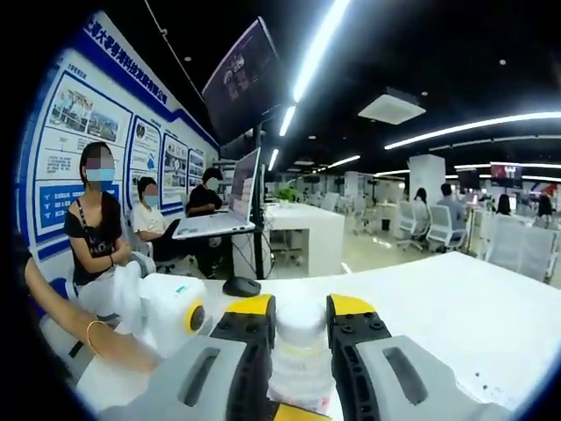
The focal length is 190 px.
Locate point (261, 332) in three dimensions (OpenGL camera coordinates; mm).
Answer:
(-16, -51, -67)

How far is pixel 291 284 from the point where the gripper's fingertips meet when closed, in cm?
39.3

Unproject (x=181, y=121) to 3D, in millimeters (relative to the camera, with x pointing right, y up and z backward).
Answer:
(-1934, 1518, -2340)

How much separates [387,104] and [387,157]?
2.554 meters

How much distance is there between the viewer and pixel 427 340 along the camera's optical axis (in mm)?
221

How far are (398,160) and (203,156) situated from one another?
5194mm

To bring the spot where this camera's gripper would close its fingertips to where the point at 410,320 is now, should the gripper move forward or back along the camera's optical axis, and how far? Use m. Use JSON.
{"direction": "forward", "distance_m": 0.167}

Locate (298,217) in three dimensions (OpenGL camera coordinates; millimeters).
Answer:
(0, -43, -1913)

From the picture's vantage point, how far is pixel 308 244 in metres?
1.977

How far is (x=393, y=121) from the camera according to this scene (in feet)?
10.002

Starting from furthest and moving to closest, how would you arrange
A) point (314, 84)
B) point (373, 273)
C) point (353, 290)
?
1. point (314, 84)
2. point (373, 273)
3. point (353, 290)

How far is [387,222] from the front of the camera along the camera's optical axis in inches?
167.64

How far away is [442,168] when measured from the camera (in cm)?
369.2

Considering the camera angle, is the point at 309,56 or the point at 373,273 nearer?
the point at 373,273

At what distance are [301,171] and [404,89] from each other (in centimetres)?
339.9

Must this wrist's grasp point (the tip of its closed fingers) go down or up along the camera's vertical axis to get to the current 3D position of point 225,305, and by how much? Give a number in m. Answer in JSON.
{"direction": "down", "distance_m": 0.156}

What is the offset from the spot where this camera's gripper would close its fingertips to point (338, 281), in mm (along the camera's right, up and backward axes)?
(106, -144, -383)

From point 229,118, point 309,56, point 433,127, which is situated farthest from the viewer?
point 433,127

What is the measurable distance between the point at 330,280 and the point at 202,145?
420.0 centimetres

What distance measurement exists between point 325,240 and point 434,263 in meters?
1.433

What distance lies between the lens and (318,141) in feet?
16.155

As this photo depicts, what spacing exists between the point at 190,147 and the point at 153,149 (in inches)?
51.48

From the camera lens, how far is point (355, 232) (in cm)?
428.6

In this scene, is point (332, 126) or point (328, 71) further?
point (332, 126)

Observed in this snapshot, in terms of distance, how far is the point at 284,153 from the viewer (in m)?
4.998

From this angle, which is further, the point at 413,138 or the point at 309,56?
the point at 413,138

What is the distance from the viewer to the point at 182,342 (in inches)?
3.71
